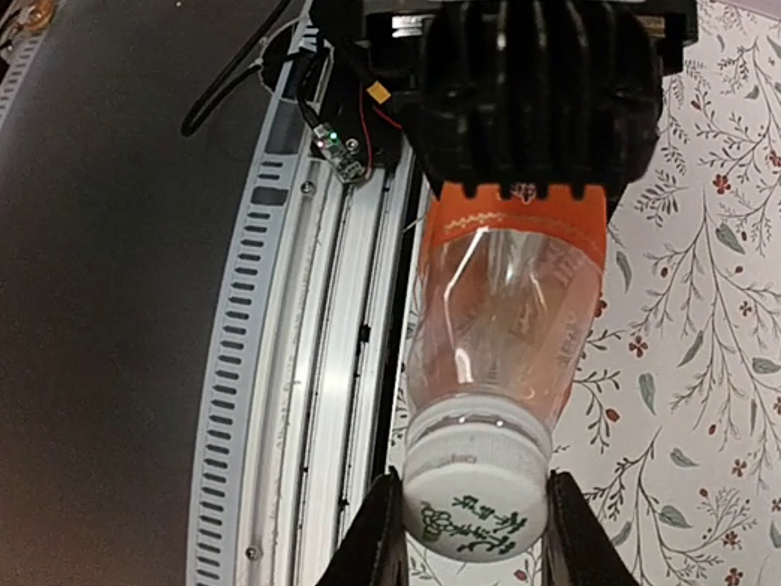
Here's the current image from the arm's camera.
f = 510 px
The white cap at (x=476, y=458) sits 2cm from the gripper's fingertips.
To line the gripper up with the bottle at (x=510, y=268), it should move 1cm to the right and 3cm up.
The gripper's remaining advance to be level with the bottle at (x=510, y=268) is 4cm.
